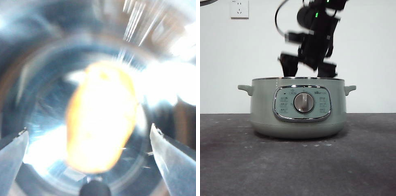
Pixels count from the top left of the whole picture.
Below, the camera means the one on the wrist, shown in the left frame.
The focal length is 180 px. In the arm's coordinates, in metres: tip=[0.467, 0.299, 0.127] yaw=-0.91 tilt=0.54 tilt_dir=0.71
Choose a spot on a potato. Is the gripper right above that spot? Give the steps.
Potato: pixel (99, 118)
Going straight down, the gripper lands at: (92, 132)
Gap right in the picture ≈ 0.006 m
Gap up in the picture ≈ 0.011 m
Picture right, in the arm's axes = (cos(yaw), sin(yaw)) = (cos(-0.91), sin(-0.91)) = (0.614, -0.790)
Picture up, in the arm's axes = (-sin(yaw), cos(yaw)) = (0.790, 0.614)
Move = gap right × picture right + gap up × picture up = 0.006 × (0.614, -0.790) + 0.011 × (0.790, 0.614) = (0.012, 0.002) m
New position = tip + move = (0.467, 0.299) + (0.012, 0.002) = (0.479, 0.301) m
Length of the move = √(0.012² + 0.002²) = 0.012 m
Lined up (within 0.02 m)? 0.012 < 0.02, so yes
